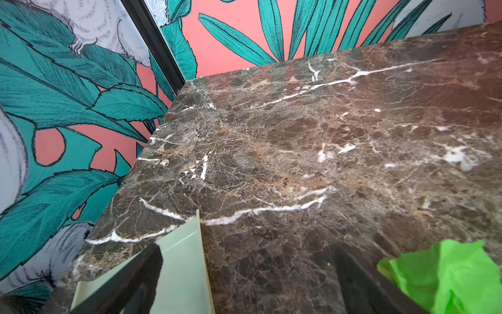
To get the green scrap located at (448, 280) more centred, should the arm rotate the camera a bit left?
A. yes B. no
B

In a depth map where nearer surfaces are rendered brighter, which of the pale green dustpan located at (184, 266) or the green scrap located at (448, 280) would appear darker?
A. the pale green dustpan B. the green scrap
A

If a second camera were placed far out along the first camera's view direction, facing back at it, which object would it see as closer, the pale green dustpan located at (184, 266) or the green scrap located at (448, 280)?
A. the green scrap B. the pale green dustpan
B

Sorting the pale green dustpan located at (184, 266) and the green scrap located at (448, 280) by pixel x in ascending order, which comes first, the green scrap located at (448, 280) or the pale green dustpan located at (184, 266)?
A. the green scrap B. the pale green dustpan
B

